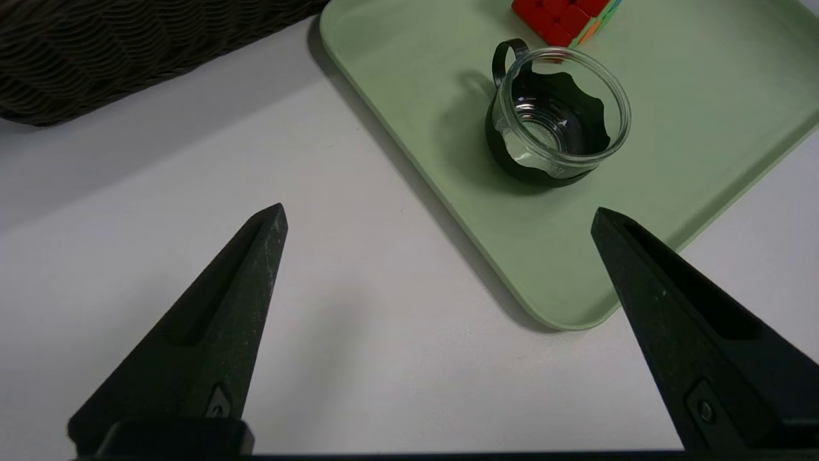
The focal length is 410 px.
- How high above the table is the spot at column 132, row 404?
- 0.154 meters
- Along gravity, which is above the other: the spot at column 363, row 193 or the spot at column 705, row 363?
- the spot at column 705, row 363
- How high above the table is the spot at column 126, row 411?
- 0.155 meters
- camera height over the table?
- 0.228 meters
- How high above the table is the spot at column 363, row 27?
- 0.000 meters
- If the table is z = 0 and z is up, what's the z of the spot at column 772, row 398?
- 0.167 meters
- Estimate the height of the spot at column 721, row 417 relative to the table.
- 0.157 meters
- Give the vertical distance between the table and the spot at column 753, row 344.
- 0.161 meters
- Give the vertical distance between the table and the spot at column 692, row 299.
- 0.153 meters
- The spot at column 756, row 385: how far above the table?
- 0.166 meters
